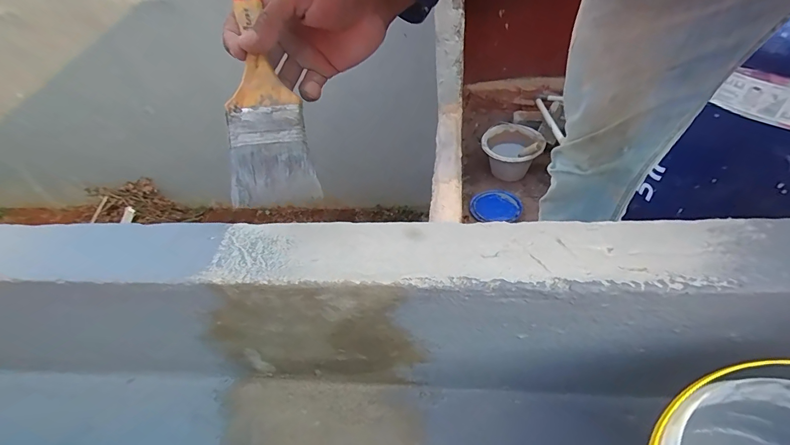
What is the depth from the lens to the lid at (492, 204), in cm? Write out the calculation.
Edges: (468, 206), (522, 206)
Physical span parallel to the image plane ≈ 22.4 cm
Apparent span = 522 - 468 = 54 px
Focal length ≈ 370 px
Depth = focal length * physical span / apparent span = 370 * 22.4 / 54 = 153.5 cm
